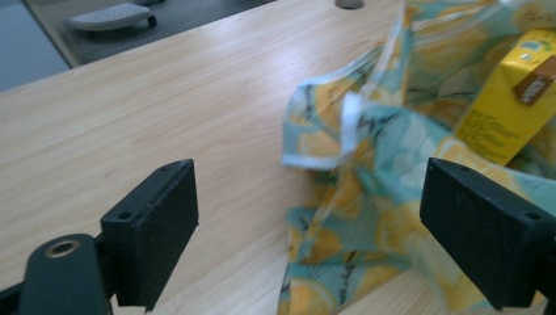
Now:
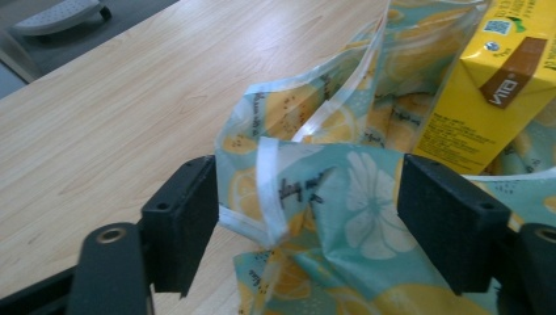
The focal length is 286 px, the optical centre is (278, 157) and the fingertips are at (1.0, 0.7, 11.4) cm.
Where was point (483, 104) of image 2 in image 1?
[514, 101]
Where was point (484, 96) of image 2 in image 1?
[516, 94]
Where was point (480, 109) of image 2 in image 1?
[511, 106]
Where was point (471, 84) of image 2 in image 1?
[506, 84]
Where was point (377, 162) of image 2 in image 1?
[427, 131]
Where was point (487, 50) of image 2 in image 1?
[522, 59]
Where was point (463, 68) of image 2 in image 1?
[502, 71]
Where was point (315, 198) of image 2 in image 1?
[380, 133]
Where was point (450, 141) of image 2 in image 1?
[482, 135]
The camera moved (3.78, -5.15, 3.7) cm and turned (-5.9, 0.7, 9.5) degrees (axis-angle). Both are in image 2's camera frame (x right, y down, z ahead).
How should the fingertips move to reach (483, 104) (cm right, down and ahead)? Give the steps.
Match in image 1: (514, 101)
Lens distortion: small
Corrected for the turn = (514, 101) rotated by (5.9, -0.7, -9.5) degrees = (501, 31)
Shift in y = 31 − 104 = -73 px
Pixels from centre = 31 − 157 = -126 px
Depth = (focal length × move down − pixels from centre × move ahead) ÷ shift = (286 × (-5.15) − (-126) × 3.7) ÷ (-73) = (-1472.9 − (-466.2)) ÷ (-73) = -1006.7 ÷ (-73) = 13.8 cm
Right of the camera = (x − centre x) × depth ÷ focal length = (483 − 278) × 13.8 ÷ 286 = 9.9 cm
Down from the camera = (y − centre y) × depth ÷ focal length = (104 − 157) × 13.8 ÷ 286 = -2.6 cm
From the fingertips = (right, down, depth) − fingertips = (9.9, -2.6, 13.8) − (1.0, 0.7, 11.4) = (8.9, -3.3, 2.4) cm
Between the fingers? no
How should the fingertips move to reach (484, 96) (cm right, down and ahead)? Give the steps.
Match in image 1: (516, 94)
Lens distortion: small
Corrected for the turn = (516, 94) rotated by (5.9, -0.7, -9.5) degrees = (502, 24)
Shift in y = 24 − 96 = -72 px
Pixels from centre = 24 − 157 = -133 px
Depth = (focal length × move down − pixels from centre × move ahead) ÷ shift = (286 × (-5.15) − (-133) × 3.7) ÷ (-72) = (-1472.9 − (-492.1)) ÷ (-72) = -980.8 ÷ (-72) = 13.6 cm
Right of the camera = (x − centre x) × depth ÷ focal length = (484 − 278) × 13.6 ÷ 286 = 9.8 cm
Down from the camera = (y − centre y) × depth ÷ focal length = (96 − 157) × 13.6 ÷ 286 = -2.9 cm
From the fingertips = (right, down, depth) − fingertips = (9.8, -2.9, 13.6) − (1.0, 0.7, 11.4) = (8.8, -3.6, 2.2) cm
Between the fingers? no
